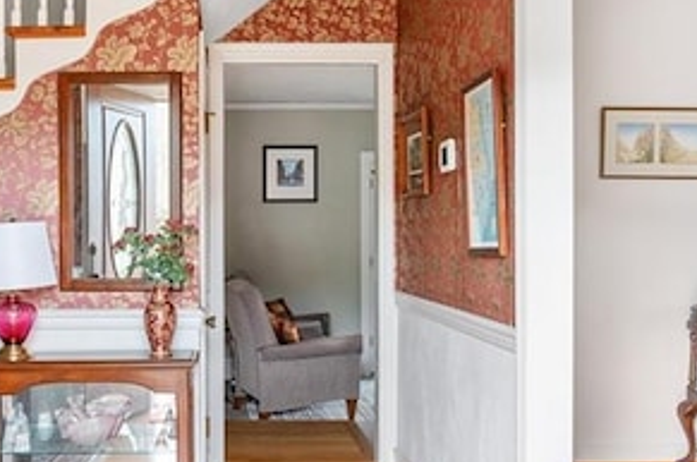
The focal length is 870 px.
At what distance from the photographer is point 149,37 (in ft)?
10.9

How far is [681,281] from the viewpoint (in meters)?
4.82

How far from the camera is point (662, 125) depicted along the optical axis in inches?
189

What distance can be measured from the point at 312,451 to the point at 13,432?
7.06ft

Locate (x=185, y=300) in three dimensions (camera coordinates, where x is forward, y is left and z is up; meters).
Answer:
(3.39, 0.65, -0.28)

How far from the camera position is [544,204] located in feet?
8.76

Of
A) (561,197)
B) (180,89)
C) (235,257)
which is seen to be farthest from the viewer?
(235,257)

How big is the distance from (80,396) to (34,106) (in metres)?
1.13

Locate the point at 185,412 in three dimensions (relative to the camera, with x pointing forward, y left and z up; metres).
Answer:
(3.12, 0.60, -0.67)

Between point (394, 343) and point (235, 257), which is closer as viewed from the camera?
point (394, 343)

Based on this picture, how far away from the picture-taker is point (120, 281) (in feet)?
10.9

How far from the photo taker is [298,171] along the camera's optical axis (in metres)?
7.57

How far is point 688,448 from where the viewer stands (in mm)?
4711

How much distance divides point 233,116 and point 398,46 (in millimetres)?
3186

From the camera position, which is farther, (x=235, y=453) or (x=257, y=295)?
(x=257, y=295)

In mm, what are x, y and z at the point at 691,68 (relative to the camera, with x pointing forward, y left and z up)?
(4816, -1755, 848)

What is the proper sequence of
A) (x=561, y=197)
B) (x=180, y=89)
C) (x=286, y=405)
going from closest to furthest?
(x=561, y=197) < (x=180, y=89) < (x=286, y=405)

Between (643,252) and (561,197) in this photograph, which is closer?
(561,197)

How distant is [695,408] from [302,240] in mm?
3762

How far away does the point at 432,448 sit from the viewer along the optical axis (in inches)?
151

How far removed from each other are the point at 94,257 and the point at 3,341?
480mm

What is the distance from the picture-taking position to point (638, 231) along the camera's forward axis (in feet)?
15.7

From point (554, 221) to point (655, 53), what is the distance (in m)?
2.50
